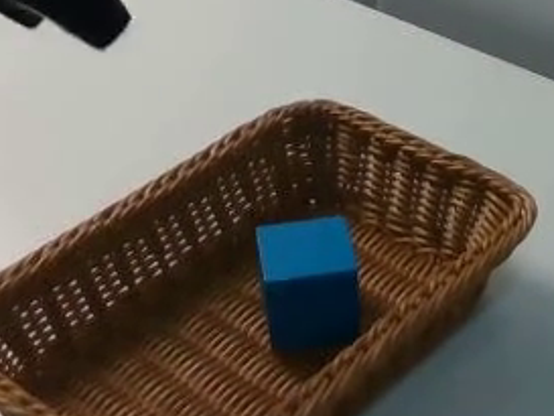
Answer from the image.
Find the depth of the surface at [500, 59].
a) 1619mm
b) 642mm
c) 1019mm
c) 1019mm

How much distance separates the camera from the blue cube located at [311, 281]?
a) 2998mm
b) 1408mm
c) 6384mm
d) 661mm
d) 661mm

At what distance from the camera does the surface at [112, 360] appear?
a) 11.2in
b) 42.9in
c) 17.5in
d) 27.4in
d) 27.4in

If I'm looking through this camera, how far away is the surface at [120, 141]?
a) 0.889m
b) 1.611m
a) 0.889m

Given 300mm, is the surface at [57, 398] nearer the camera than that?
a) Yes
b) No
b) No

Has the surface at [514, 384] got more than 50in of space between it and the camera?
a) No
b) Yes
a) No

